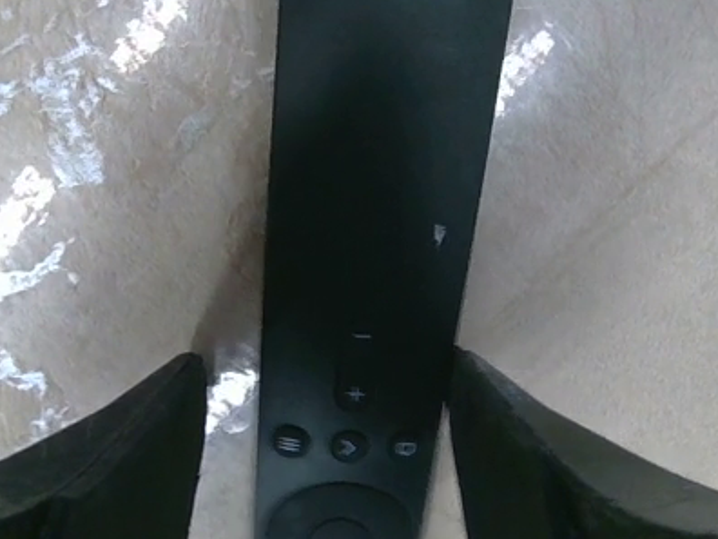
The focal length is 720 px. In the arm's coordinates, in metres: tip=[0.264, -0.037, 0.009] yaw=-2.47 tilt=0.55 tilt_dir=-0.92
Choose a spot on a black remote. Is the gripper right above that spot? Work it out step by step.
Black remote: pixel (390, 51)
Where the gripper would land: (323, 367)
Error right in the image: about 0.011 m
Error up in the image: about 0.064 m
Image right, in the arm's axes = (cos(yaw), sin(yaw)) = (cos(-2.47), sin(-2.47)) = (-0.783, -0.622)
Image up, in the arm's axes = (-sin(yaw), cos(yaw)) = (0.622, -0.783)
Move = error right * image right + error up * image up = 0.011 * (-0.783, -0.622) + 0.064 * (0.622, -0.783) = (0.031, -0.057) m
Goal = tip + move = (0.264, -0.037) + (0.031, -0.057) = (0.295, -0.094) m
Distance to move = sqrt(0.031^2 + (-0.057)^2) = 0.065 m
Lined up (within 0.02 m)? 0.065 >= 0.02, so no
